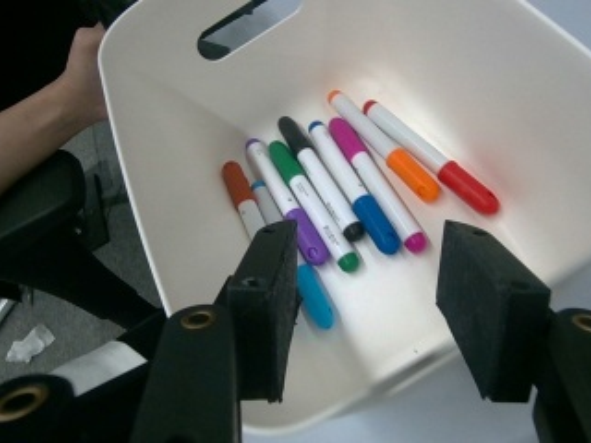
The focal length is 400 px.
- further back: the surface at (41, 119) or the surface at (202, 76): The surface at (41, 119).
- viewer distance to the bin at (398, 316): 26.0 centimeters.
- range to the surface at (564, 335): 6.0 centimeters.
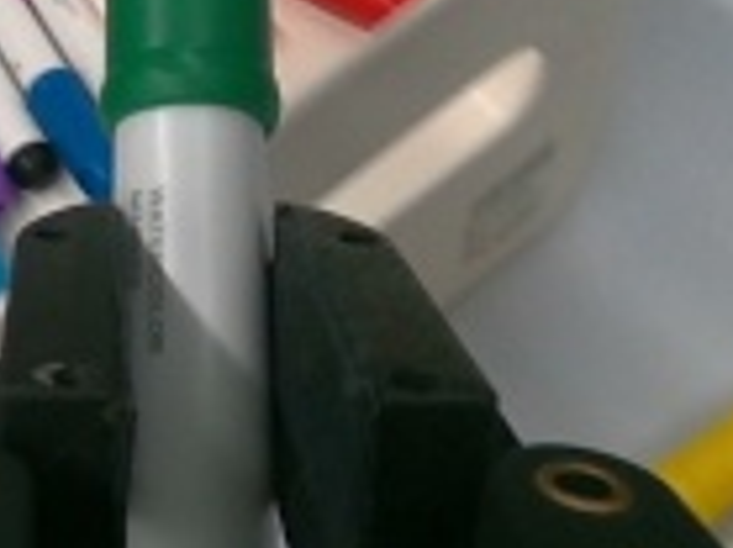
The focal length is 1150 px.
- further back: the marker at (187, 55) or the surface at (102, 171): The surface at (102, 171).
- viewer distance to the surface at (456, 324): 31.0 centimeters.
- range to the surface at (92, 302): 8.3 centimeters.
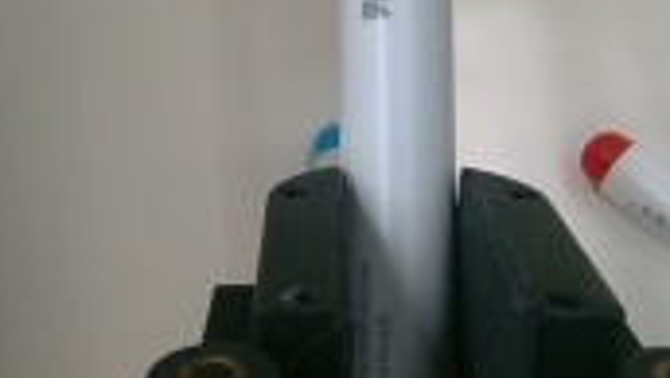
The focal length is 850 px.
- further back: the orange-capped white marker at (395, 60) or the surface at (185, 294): The surface at (185, 294).
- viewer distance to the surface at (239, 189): 19.2 centimeters.
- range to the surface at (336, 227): 9.0 centimeters.
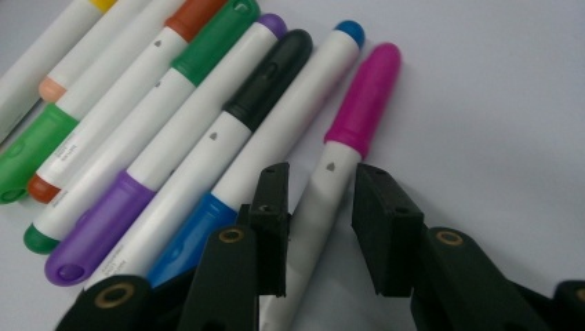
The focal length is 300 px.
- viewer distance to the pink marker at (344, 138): 11.3 centimeters.
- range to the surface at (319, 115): 12.8 centimeters.
